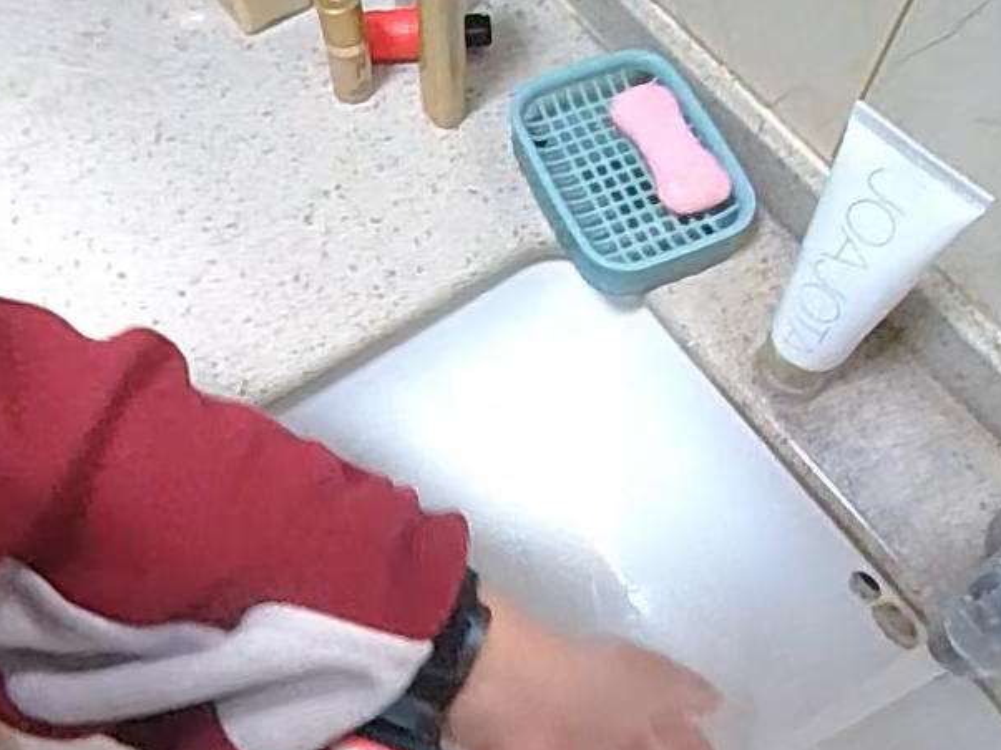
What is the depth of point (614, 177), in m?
0.53
